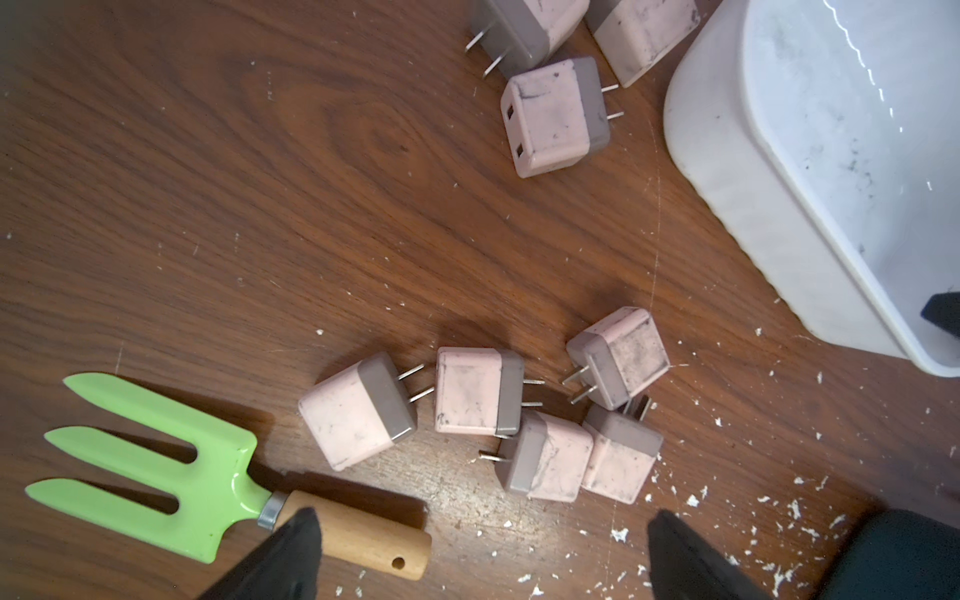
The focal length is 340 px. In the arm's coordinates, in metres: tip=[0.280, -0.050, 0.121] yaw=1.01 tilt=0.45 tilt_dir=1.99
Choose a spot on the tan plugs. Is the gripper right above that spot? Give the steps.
Tan plugs: pixel (483, 410)
Where the gripper would land: (439, 406)
Offset right in the picture ≈ 0.022 m
Offset up in the picture ≈ -0.004 m
Picture right, in the arm's axes = (cos(yaw), sin(yaw)) = (cos(1.01), sin(1.01)) = (0.532, 0.847)
Picture up, in the arm's axes = (-sin(yaw), cos(yaw)) = (-0.847, 0.532)
Move = offset right · picture right + offset up · picture up = 0.022 · (0.532, 0.847) + (-0.004) · (-0.847, 0.532) = (0.015, 0.017) m
Target = tip + move = (0.280, -0.050) + (0.015, 0.017) = (0.295, -0.033) m
Distance to move = √(0.015² + 0.017²) = 0.023 m
Lined up (within 0.02 m)? 0.023 ≥ 0.02, so no
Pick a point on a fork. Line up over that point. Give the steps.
Fork: pixel (155, 467)
Where the gripper would land: (439, 406)
Offset right in the picture ≈ -0.136 m
Offset up in the picture ≈ -0.023 m
Picture right, in the arm's axes = (cos(yaw), sin(yaw)) = (cos(1.01), sin(1.01)) = (0.532, 0.847)
Picture up, in the arm's axes = (-sin(yaw), cos(yaw)) = (-0.847, 0.532)
Move = offset right · picture right + offset up · picture up = -0.136 · (0.532, 0.847) + (-0.023) · (-0.847, 0.532) = (-0.053, -0.127) m
Target = tip + move = (0.280, -0.050) + (-0.053, -0.127) = (0.227, -0.177) m
Distance to move = √((-0.053)² + (-0.127)²) = 0.138 m
Lined up to begin with (within 0.02 m)? 0.138 ≥ 0.02, so no
